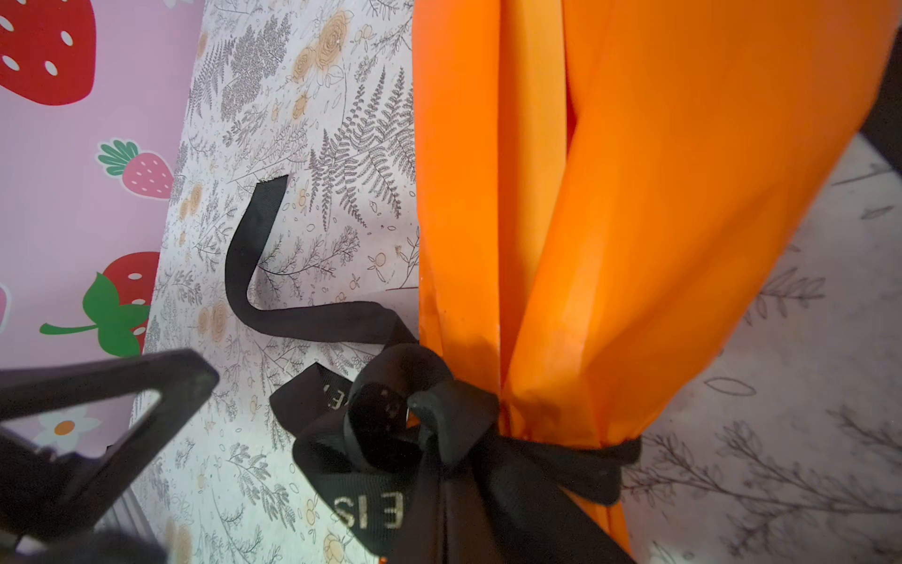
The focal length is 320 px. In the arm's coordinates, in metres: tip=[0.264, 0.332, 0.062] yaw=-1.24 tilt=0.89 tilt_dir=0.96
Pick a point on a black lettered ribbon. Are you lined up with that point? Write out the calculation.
Black lettered ribbon: at (370, 503)
Going straight down, the gripper lands at: (511, 423)
Error right in the image ~ -0.024 m
Error up in the image ~ -0.016 m
Image right, in the arm's axes = (cos(yaw), sin(yaw)) = (cos(-1.24), sin(-1.24)) = (0.325, -0.946)
Image up, in the arm's axes = (-sin(yaw), cos(yaw)) = (0.946, 0.325)
Move = error right * image right + error up * image up = -0.024 * (0.325, -0.946) + (-0.016) * (0.946, 0.325) = (-0.023, 0.018) m
Target = tip + move = (0.264, 0.332) + (-0.023, 0.018) = (0.241, 0.350) m
Length of the move = sqrt((-0.023)**2 + 0.018**2) = 0.029 m
Lined up (within 0.02 m)? 0.029 >= 0.02, so no
